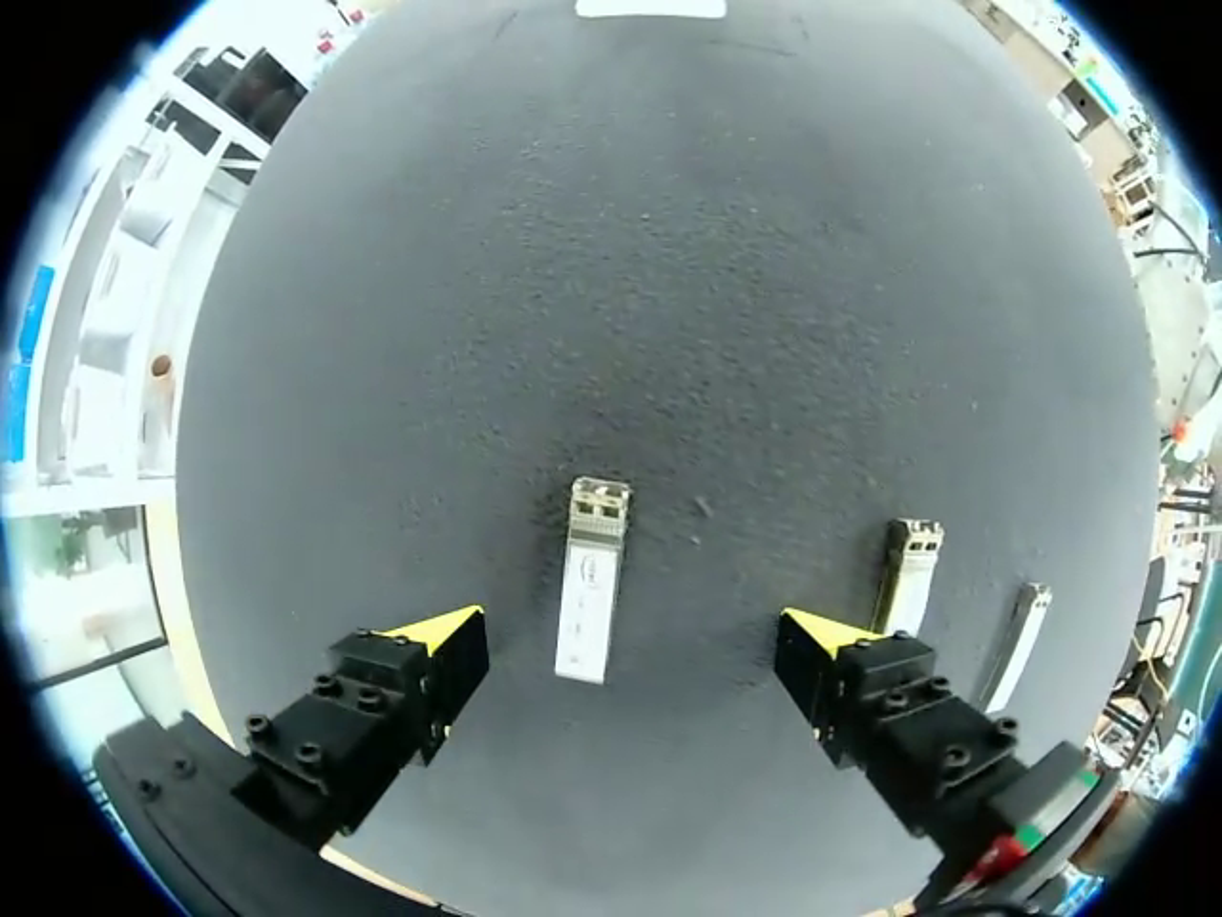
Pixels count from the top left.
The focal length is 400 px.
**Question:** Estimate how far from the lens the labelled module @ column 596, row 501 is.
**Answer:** approx. 4 inches

